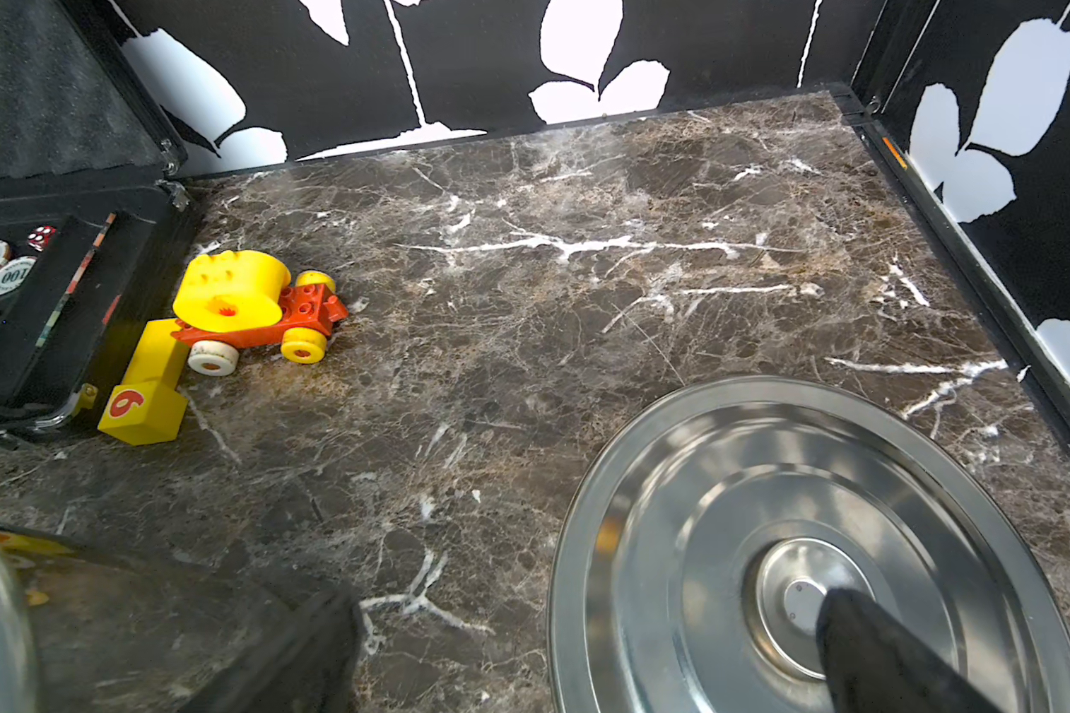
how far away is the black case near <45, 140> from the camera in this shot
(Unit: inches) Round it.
15 in.
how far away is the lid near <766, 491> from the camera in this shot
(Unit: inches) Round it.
11 in.
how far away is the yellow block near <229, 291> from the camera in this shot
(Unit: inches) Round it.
12 in.
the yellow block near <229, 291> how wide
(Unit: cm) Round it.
6 cm.
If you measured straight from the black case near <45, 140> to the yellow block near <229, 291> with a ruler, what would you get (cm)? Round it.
25 cm.
